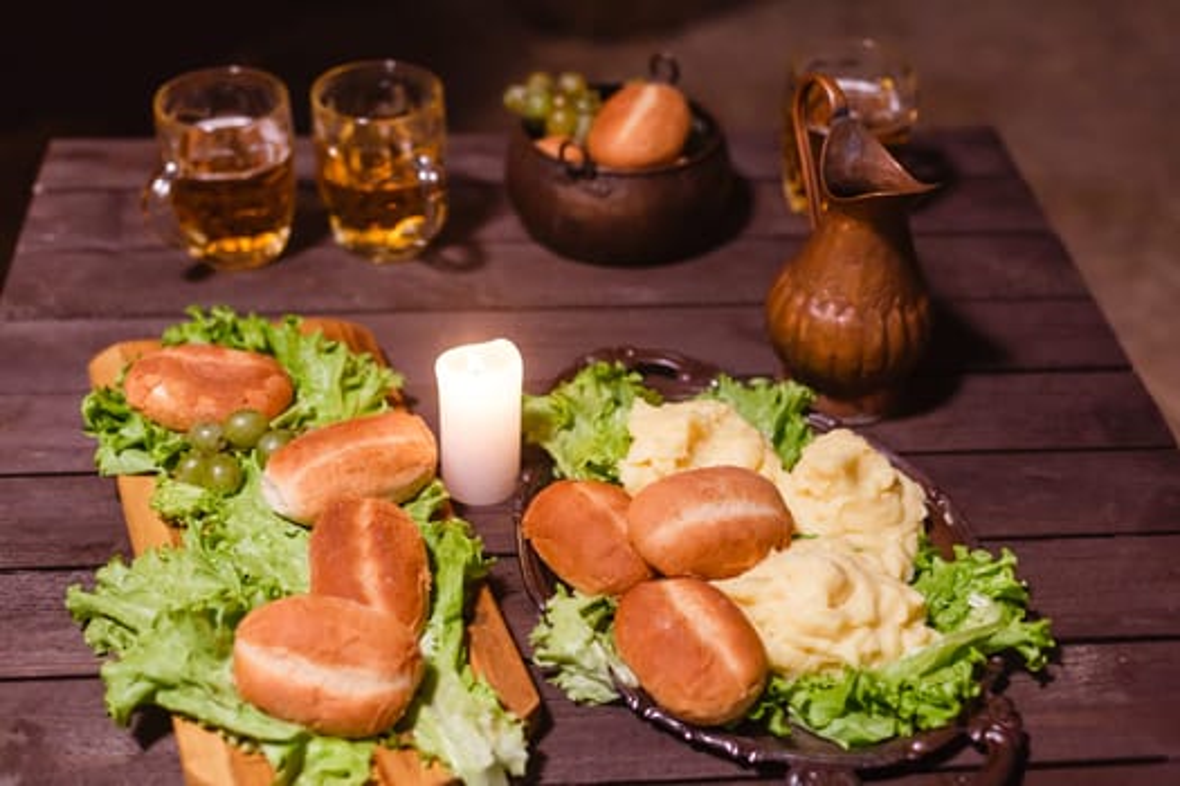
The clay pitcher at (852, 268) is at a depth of 142.8 cm.
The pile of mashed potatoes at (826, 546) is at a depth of 128.5 cm.
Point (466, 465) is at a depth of 138.7 cm.
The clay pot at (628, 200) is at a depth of 158.9 cm.
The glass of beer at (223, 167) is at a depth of 157.8 cm.
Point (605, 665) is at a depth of 125.5 cm.
